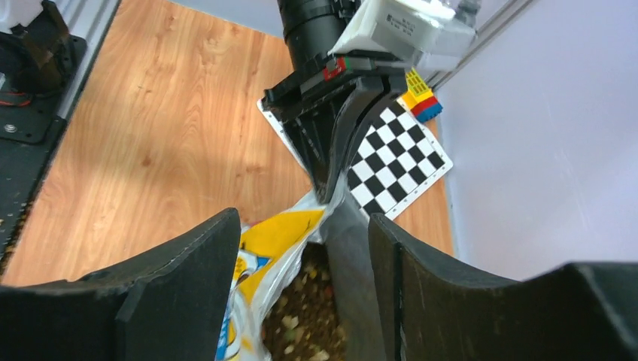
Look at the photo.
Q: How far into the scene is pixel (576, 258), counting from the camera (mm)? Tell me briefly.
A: From the lens, pixel (576, 258) is about 471 mm away.
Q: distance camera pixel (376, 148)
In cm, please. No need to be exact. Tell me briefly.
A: Looking through the camera, pixel (376, 148) is about 68 cm away.
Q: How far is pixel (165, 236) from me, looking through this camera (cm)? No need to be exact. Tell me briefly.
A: Pixel (165, 236) appears at a camera distance of 47 cm.
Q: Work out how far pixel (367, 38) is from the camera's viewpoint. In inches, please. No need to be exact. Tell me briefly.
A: The distance between the lens and pixel (367, 38) is 8 in.
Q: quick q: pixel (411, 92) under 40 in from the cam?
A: Yes
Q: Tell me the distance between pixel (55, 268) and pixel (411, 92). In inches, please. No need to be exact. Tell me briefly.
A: The real-world distance between pixel (55, 268) and pixel (411, 92) is approximately 28 in.
